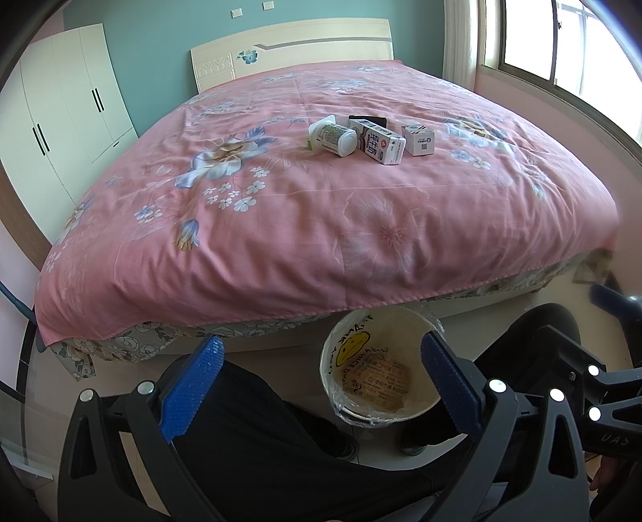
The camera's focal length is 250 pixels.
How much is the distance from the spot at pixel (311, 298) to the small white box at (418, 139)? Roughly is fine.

32 cm

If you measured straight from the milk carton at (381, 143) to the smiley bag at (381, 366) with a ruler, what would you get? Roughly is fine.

59 cm

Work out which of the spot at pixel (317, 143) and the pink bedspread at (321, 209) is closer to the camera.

the pink bedspread at (321, 209)

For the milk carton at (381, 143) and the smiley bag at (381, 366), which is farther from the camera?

the smiley bag

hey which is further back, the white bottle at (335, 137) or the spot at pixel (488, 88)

the spot at pixel (488, 88)

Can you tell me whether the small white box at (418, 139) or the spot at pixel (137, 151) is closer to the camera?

the small white box at (418, 139)

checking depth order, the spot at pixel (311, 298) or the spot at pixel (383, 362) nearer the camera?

the spot at pixel (311, 298)

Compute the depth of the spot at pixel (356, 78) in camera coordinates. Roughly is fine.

97 cm

